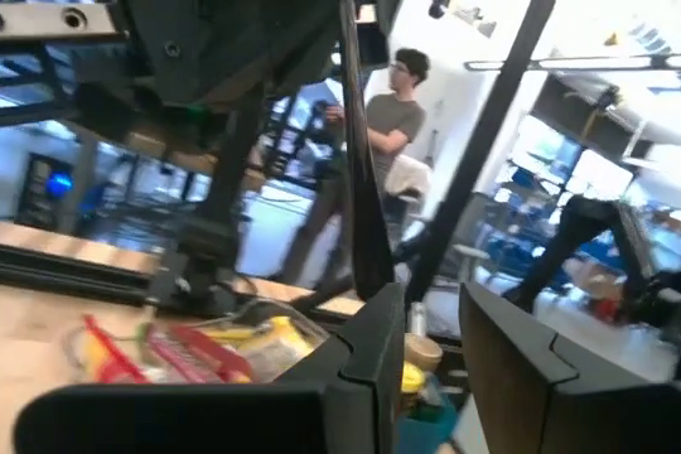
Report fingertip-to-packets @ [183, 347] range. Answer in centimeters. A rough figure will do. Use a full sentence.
Right now, the packets @ [183, 347] are 34 centimeters from the gripper tips.
